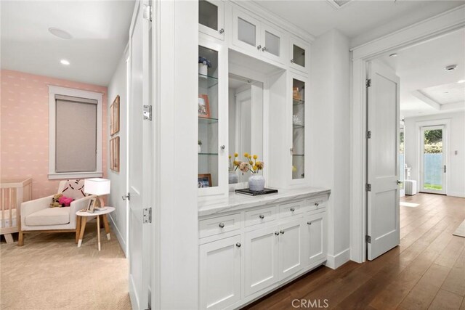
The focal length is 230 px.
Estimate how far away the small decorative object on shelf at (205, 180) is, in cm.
185.9
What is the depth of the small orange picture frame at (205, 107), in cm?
189.6
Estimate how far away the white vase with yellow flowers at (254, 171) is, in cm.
220.7
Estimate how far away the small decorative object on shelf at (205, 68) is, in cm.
189.0
